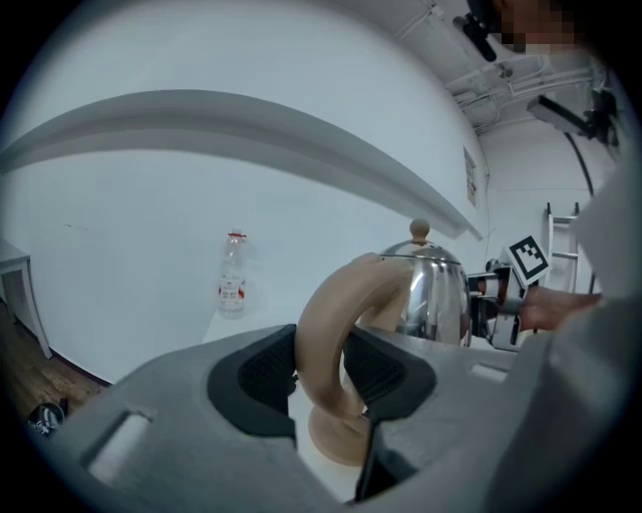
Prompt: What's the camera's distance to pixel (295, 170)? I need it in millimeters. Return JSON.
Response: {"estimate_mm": 566}

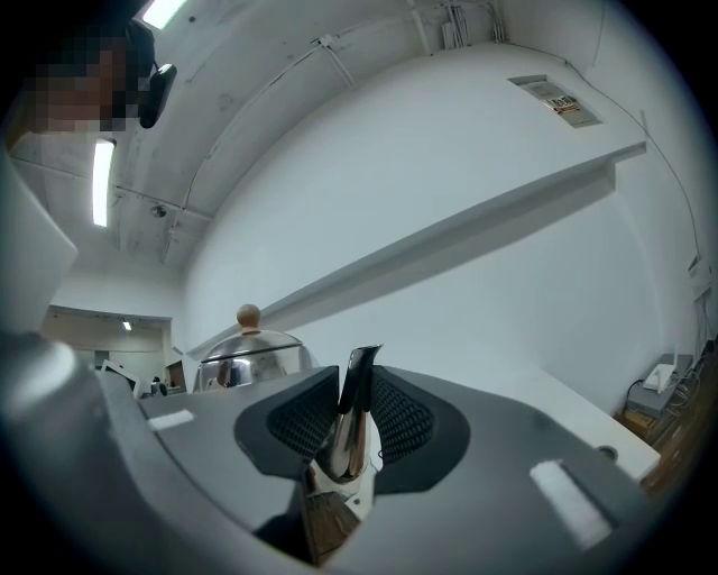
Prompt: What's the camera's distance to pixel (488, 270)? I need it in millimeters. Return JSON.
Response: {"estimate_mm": 509}

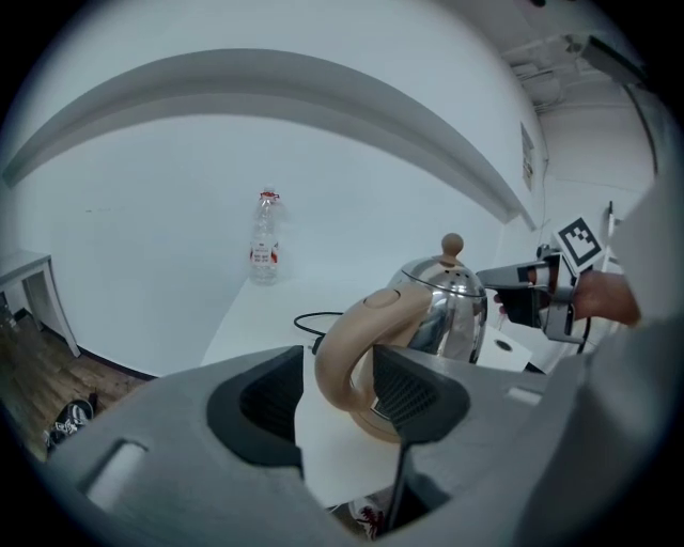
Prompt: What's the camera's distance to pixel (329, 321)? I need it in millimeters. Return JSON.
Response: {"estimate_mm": 368}

